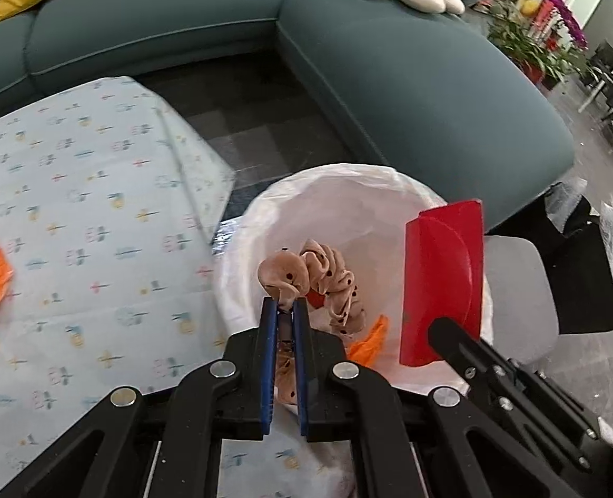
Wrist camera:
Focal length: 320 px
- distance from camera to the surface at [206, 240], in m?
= 0.28
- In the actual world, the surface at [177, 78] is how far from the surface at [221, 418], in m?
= 1.15
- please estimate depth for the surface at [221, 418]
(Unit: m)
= 0.07
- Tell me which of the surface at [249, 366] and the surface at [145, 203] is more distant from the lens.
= surface at [145, 203]
